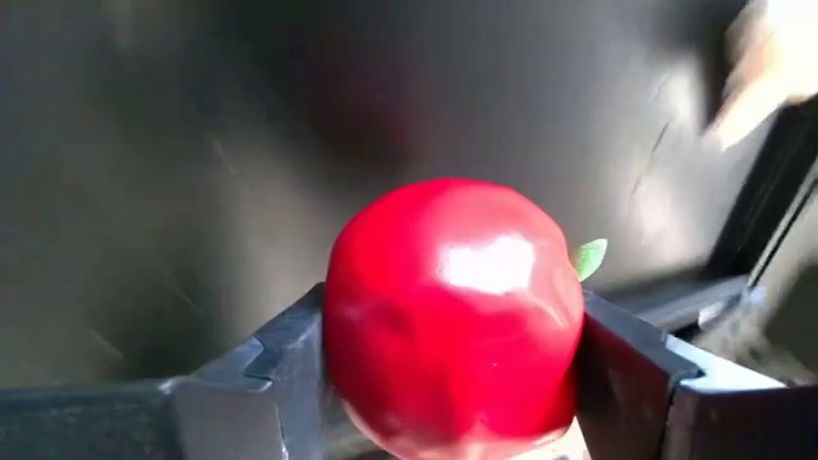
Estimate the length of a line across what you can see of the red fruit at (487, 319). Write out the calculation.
Actual span ~ 5.2 cm
Edge pixels: (325, 319), (584, 319)
Span in the image = 584 - 325 = 259 px
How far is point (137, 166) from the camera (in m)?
0.118
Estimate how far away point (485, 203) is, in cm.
8.5
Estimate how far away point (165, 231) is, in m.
0.133
